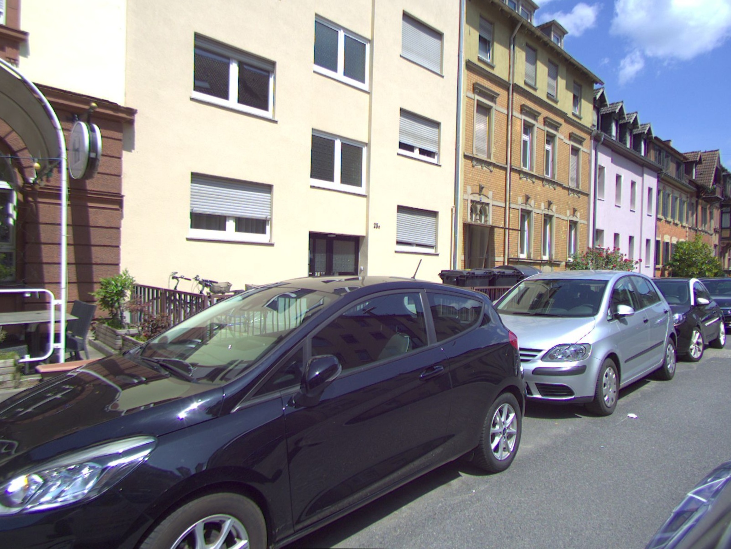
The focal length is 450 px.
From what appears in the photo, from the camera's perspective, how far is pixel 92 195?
7.52 m

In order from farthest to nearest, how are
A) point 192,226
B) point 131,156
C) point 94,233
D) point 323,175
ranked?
1. point 323,175
2. point 192,226
3. point 131,156
4. point 94,233

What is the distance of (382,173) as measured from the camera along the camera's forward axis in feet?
41.5

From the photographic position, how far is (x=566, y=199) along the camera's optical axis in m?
20.9

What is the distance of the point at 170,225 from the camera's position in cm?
869

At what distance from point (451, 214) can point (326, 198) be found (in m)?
5.09

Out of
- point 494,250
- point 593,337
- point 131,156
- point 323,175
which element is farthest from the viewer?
point 494,250

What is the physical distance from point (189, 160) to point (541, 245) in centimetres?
1476

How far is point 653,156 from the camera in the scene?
90.7 ft

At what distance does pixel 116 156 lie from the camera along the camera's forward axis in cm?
780

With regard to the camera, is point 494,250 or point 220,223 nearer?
point 220,223

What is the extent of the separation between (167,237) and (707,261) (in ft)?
104

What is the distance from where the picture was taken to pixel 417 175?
1371 centimetres

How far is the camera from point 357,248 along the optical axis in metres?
12.6

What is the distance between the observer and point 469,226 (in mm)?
15607

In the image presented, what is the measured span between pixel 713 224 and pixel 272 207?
44.7 meters

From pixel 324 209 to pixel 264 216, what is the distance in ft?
5.69

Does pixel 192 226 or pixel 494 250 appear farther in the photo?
pixel 494 250

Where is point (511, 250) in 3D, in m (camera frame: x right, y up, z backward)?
(5.46, 0.87, -17.40)

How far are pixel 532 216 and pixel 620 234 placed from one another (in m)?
10.5

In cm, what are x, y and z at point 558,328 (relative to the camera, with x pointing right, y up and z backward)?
(213, -58, -520)

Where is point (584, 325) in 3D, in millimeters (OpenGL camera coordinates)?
(2406, -534, -5177)

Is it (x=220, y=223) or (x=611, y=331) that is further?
(x=220, y=223)
